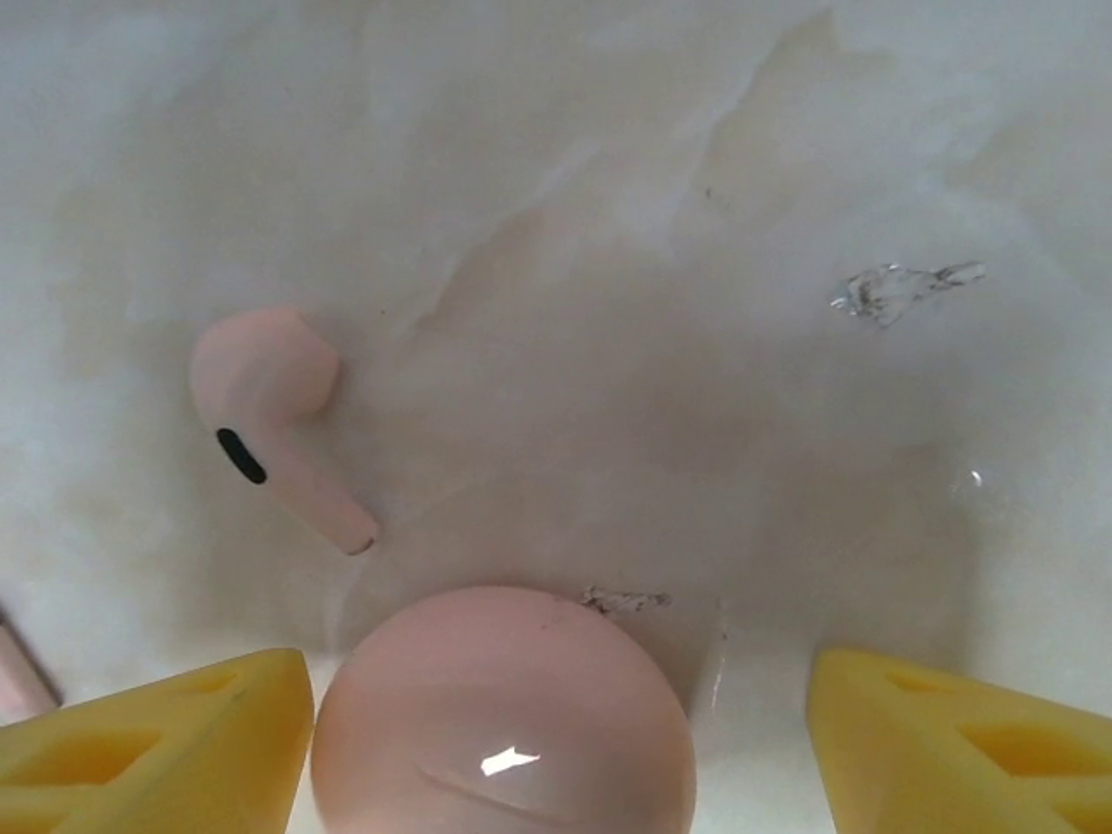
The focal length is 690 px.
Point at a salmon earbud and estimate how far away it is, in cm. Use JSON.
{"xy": [270, 426], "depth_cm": 7.9}
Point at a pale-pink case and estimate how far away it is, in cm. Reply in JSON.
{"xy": [506, 680], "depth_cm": 8.2}
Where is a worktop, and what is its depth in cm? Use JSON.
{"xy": [695, 261], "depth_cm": 7.9}
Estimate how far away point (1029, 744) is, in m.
0.071
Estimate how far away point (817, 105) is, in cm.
7.3
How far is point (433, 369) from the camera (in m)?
0.087
